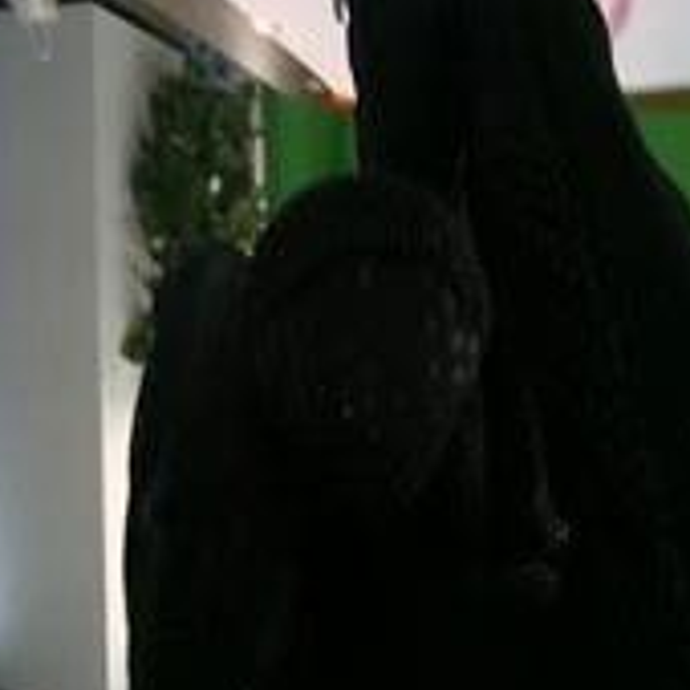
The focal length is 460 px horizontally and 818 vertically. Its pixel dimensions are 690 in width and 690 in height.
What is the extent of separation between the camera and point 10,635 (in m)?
2.983

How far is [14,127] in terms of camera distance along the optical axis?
2.780 meters

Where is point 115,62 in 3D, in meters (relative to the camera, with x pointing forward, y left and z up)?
(2.720, 1.304, 0.913)

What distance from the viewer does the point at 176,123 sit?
2.890 metres

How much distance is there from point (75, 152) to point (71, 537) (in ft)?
4.100

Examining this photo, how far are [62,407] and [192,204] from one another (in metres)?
0.979

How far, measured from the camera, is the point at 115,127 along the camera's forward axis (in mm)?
2742

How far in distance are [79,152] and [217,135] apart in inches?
29.09

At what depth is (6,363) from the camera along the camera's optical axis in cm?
287.3

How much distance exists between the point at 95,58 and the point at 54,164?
421mm

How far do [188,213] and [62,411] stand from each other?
0.952 metres

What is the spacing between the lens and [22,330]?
9.307 feet

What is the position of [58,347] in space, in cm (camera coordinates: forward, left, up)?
(279.1, 163.2, -0.2)

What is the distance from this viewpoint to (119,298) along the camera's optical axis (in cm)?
282.0

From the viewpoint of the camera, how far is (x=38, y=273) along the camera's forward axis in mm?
2794

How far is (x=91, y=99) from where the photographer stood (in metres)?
2.663

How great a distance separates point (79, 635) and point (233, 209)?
5.470 feet

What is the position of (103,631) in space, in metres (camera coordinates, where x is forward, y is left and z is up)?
(2.820, 1.387, -0.929)
